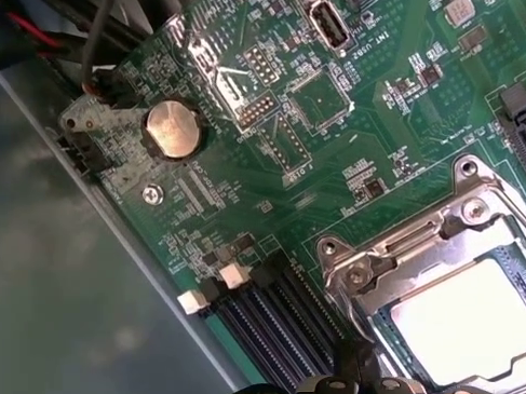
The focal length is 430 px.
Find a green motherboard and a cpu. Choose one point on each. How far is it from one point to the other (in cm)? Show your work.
Green motherboard: at (332, 174), depth ≈ 15.0 cm
Cpu: at (473, 315), depth ≈ 14.9 cm
Offset in the image plane ≈ 7.0 cm
Depth offset = 15.0 - 14.9 = 0.1 cm
Straight-line distance = √(offset in the image plane² + depth offset²) = √(7.0² + 0.1²) = 7.0 cm
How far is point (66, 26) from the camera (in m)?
0.162
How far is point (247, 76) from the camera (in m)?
0.144
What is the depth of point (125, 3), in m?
0.160
